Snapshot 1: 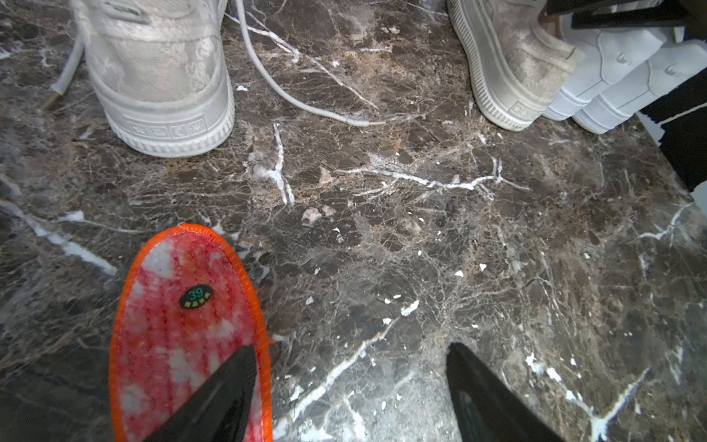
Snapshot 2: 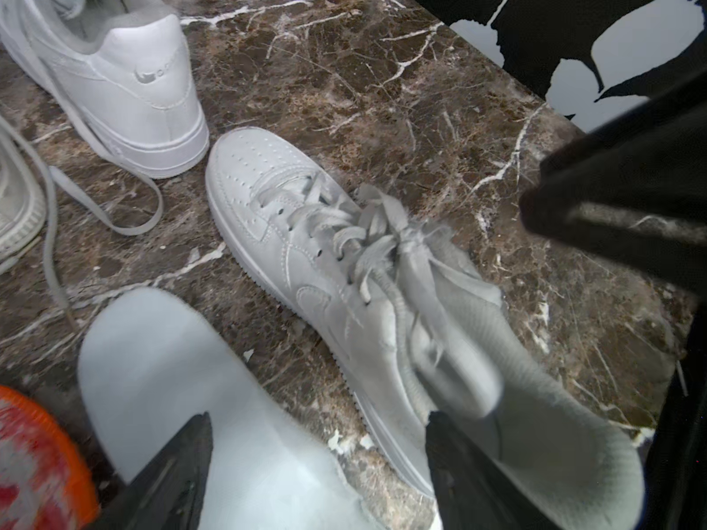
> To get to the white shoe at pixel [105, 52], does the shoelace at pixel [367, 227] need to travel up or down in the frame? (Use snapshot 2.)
up
